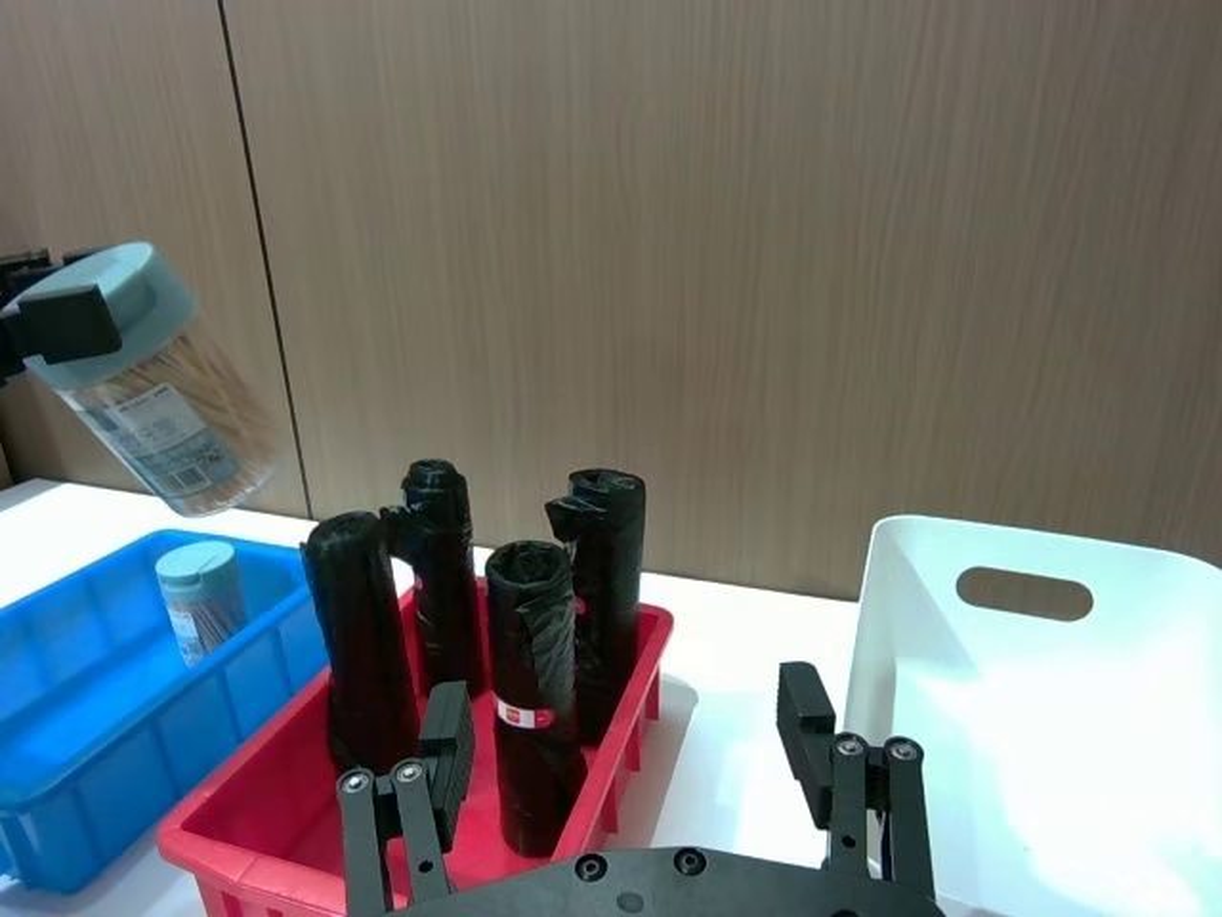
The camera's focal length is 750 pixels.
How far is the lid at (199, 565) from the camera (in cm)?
49.0
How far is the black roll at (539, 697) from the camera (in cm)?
35.6
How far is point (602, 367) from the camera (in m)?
0.614
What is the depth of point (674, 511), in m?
0.640
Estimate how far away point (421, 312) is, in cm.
64.7
